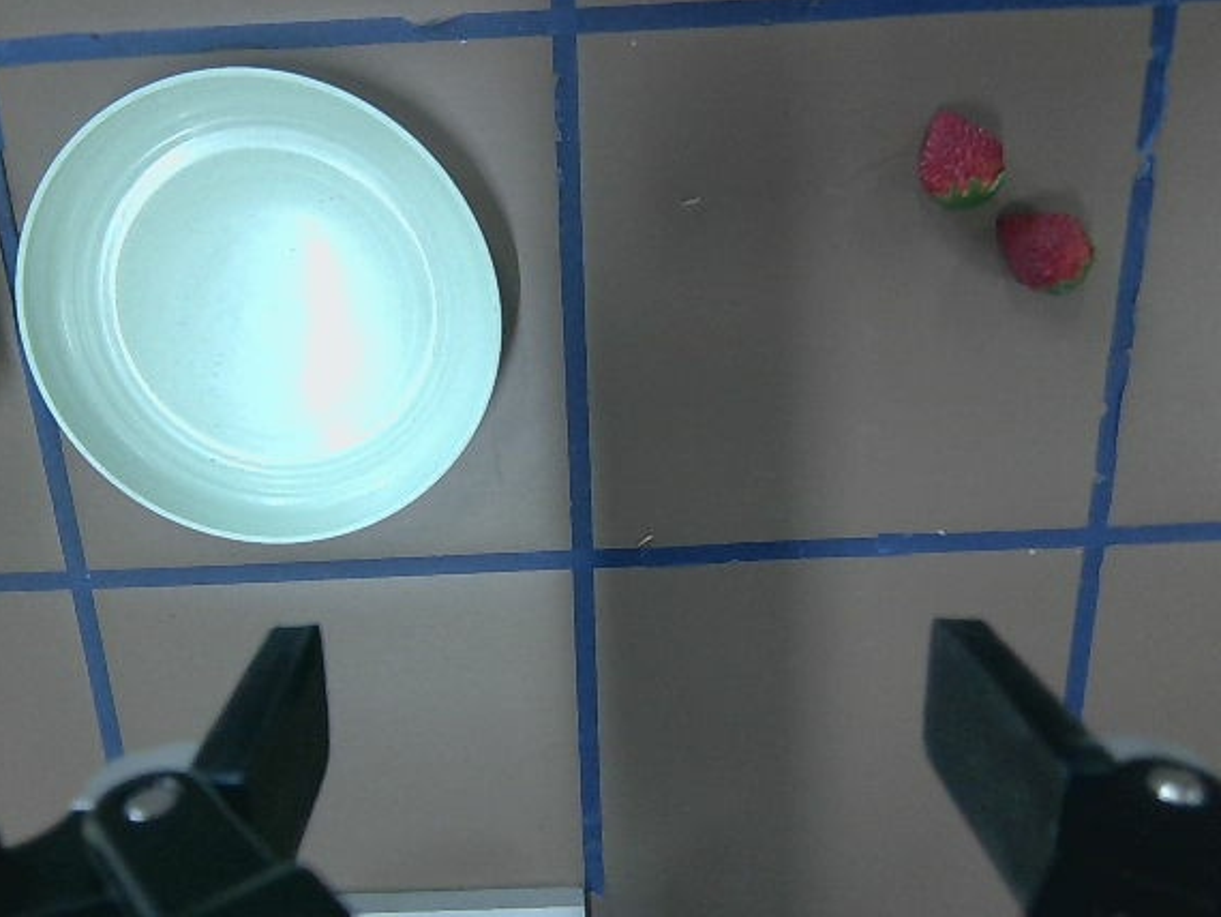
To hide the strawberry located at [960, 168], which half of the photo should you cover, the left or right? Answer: right
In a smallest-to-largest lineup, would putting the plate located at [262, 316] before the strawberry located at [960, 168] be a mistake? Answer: yes
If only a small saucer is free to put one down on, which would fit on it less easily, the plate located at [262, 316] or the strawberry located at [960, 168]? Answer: the plate
